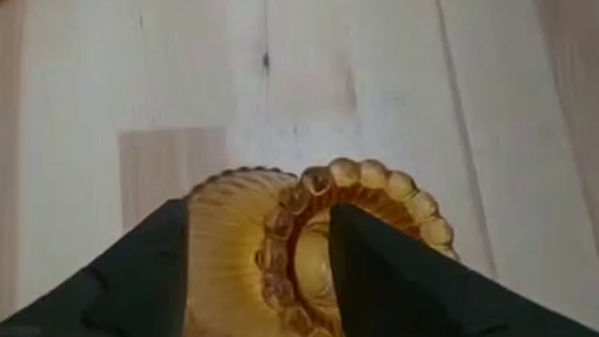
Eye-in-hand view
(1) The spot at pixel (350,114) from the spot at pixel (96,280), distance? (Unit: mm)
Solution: A string stretched from the spot at pixel (350,114) to the spot at pixel (96,280) would measure 133 millimetres.
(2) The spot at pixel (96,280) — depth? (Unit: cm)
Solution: Relative to the camera, the spot at pixel (96,280) sits at a depth of 6.8 centimetres.
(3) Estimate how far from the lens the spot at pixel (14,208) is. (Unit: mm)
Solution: The spot at pixel (14,208) sits 151 millimetres from the camera.
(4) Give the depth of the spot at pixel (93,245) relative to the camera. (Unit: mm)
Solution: In this image, the depth of the spot at pixel (93,245) is roughly 157 millimetres.
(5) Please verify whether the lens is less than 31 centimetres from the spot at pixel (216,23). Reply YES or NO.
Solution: YES.
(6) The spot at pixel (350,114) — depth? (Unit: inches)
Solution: The range from the camera to the spot at pixel (350,114) is 7.4 inches.
